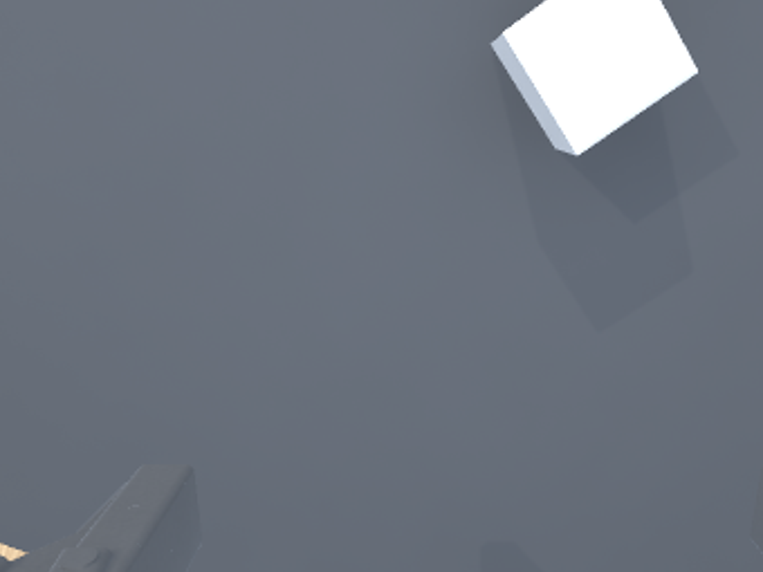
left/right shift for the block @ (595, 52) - 3.0 cm to the right
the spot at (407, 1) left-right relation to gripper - left
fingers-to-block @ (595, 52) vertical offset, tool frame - 7.9 cm up
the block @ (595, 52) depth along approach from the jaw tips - 6.3 cm
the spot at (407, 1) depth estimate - 18.4 cm
